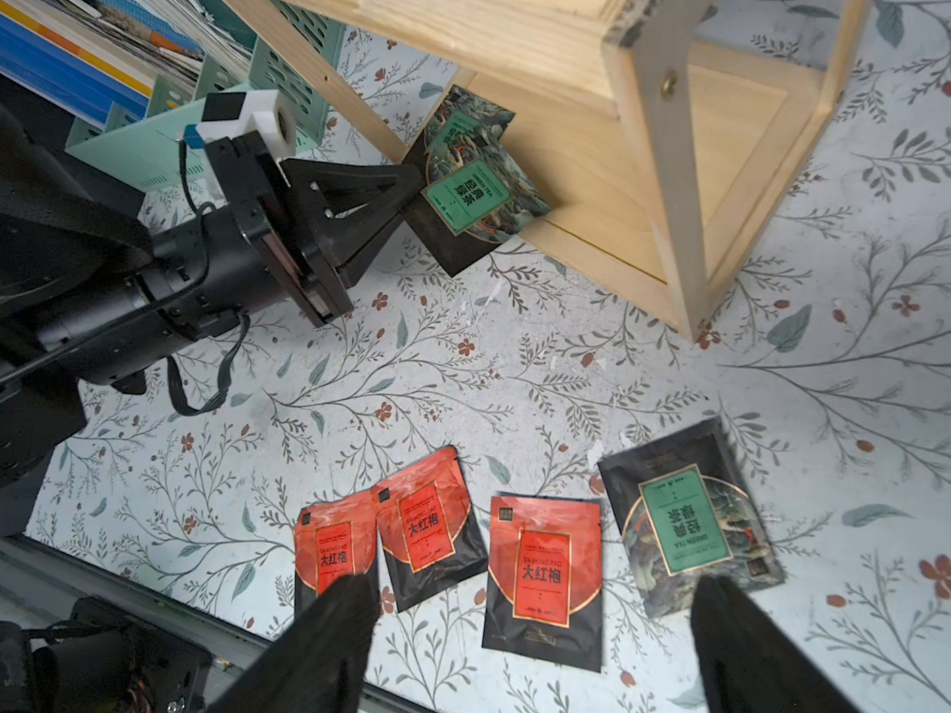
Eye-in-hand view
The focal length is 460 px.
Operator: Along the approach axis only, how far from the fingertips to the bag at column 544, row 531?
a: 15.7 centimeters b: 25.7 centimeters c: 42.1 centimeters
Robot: a
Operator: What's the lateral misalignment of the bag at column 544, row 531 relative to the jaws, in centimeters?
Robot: Right 0.4 centimeters.
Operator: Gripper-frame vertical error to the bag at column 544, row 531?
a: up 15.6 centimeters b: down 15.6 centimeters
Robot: b
